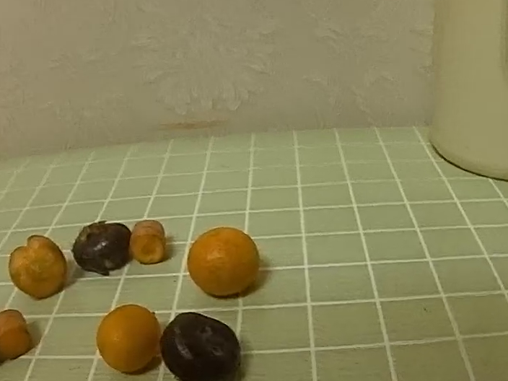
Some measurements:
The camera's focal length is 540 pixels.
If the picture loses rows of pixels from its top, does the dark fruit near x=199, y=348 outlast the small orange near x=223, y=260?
Yes.

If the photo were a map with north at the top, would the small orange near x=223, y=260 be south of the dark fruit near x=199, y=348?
No.

